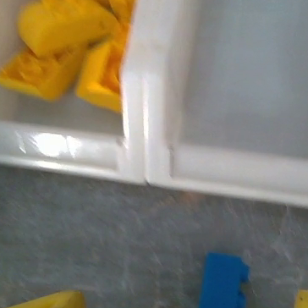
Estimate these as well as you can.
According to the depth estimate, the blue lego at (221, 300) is 17 cm from the camera.
